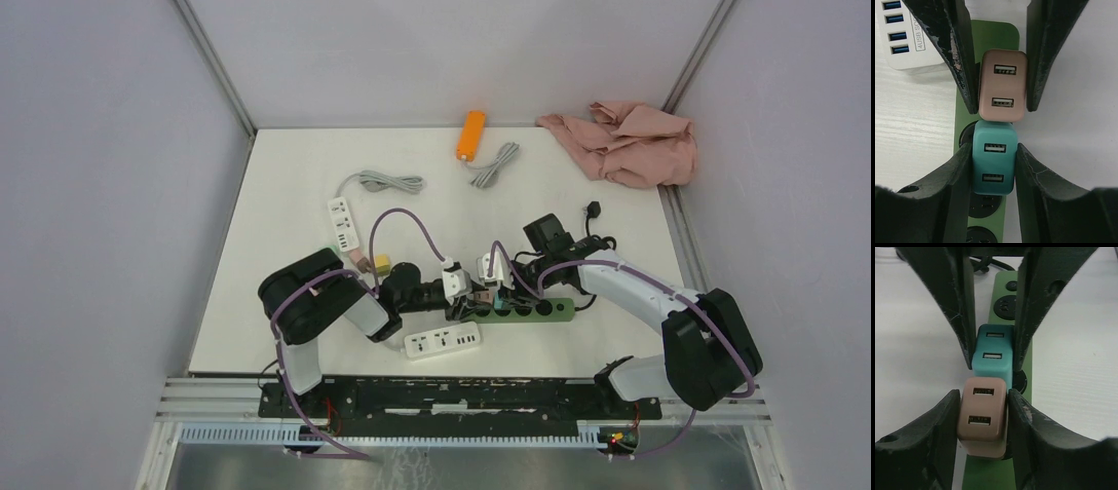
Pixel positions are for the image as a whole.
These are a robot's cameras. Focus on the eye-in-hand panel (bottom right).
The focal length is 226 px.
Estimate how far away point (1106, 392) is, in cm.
20.9
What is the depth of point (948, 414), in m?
0.103
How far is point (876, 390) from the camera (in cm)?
22.7
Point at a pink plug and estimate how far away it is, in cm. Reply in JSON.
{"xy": [983, 423], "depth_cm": 12.2}
